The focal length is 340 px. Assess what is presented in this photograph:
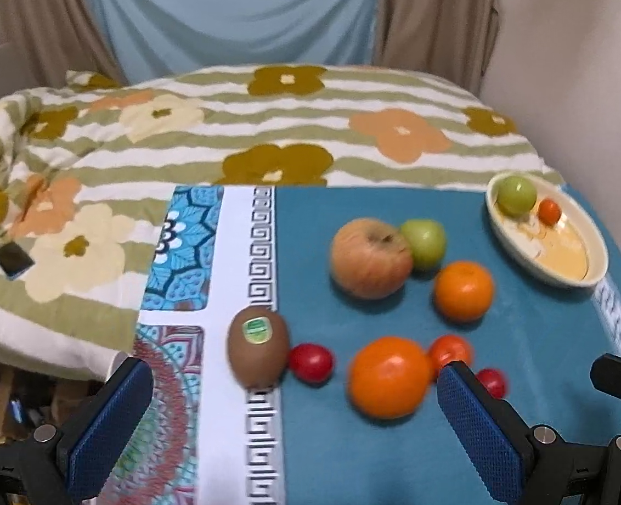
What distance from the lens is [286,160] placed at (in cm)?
76.1

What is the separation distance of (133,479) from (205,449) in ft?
0.211

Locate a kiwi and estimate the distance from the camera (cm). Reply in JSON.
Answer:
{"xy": [258, 347], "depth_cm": 23.6}

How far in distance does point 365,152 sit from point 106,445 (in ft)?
2.670

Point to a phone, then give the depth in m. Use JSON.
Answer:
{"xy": [12, 259], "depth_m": 0.532}

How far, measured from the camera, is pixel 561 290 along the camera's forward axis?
0.325 meters

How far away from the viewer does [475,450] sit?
77mm

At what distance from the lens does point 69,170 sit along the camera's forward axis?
29.34 inches

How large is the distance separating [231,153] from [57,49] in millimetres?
1207

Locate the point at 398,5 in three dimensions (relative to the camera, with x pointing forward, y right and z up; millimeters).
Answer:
(1107, 380, 1037)

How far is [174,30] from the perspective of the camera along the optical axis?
46.56 inches

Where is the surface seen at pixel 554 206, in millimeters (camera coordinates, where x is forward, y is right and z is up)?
(373, 337, 67)

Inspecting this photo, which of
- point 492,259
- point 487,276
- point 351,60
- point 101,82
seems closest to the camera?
point 487,276

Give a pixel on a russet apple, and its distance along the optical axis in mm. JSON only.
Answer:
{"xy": [371, 258], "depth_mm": 266}

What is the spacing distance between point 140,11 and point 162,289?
57.90 inches

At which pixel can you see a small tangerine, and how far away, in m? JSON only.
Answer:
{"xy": [450, 350], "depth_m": 0.245}

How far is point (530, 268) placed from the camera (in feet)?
1.044

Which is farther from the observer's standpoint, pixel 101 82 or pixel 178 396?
pixel 101 82

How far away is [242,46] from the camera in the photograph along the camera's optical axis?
4.303 ft

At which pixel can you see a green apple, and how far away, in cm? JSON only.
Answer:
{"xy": [425, 243], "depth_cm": 30.4}

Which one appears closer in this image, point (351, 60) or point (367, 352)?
point (367, 352)

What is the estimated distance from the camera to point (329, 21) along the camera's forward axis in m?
1.282
